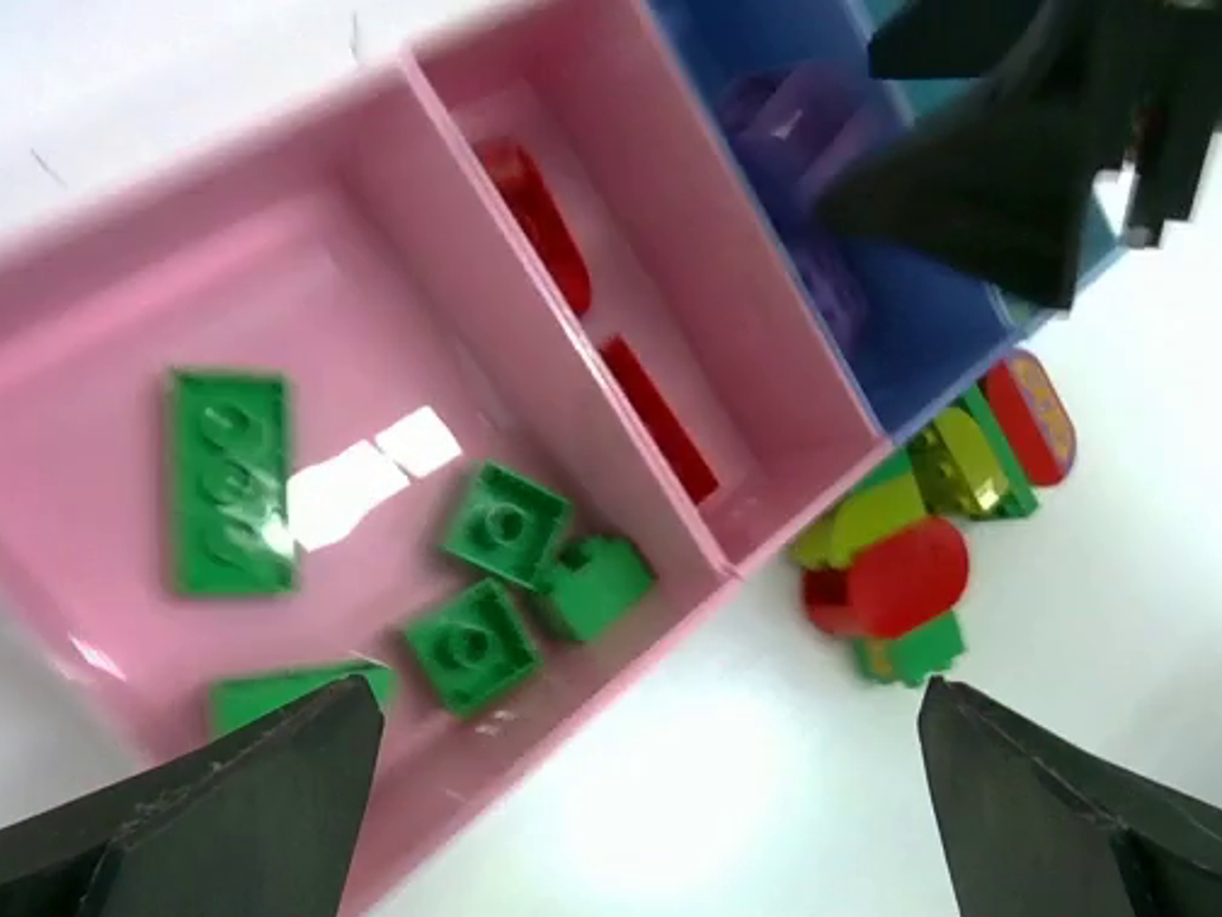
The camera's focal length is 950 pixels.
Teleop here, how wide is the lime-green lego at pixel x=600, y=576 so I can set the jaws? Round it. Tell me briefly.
0.04m wide.
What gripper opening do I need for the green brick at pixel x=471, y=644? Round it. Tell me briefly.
Looks like 0.03m.
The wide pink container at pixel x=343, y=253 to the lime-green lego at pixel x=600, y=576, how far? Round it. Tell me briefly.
Just about 0.13m.
